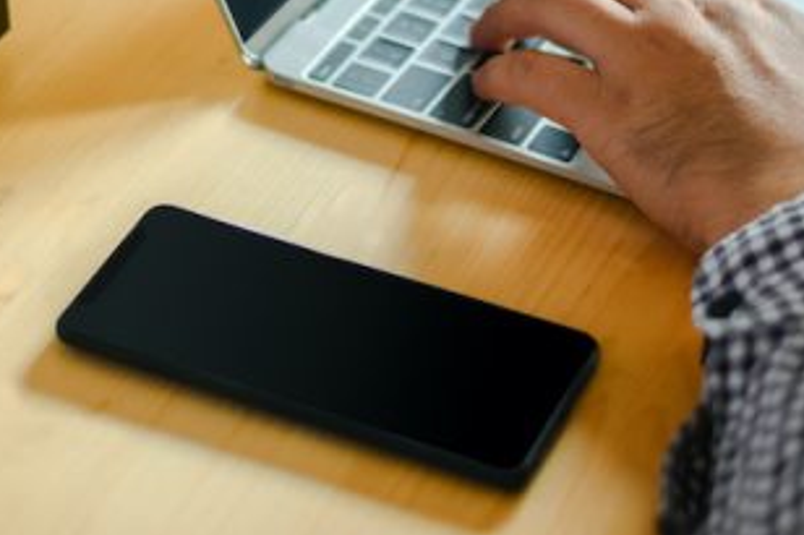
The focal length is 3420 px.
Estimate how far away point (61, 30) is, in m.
1.10
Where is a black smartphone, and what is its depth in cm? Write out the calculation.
Location: (335, 343)
Edges: (90, 280), (570, 405)
Apparent span = √((570 − 90)² + (405 − 280)²) = 496 px
Real span ≈ 14.1 cm
Distance = focal length × real span ÷ apparent span = 3420 × 14.1 ÷ 496 = 97.2 cm
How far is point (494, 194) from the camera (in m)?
1.04
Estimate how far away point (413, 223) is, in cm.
102.4
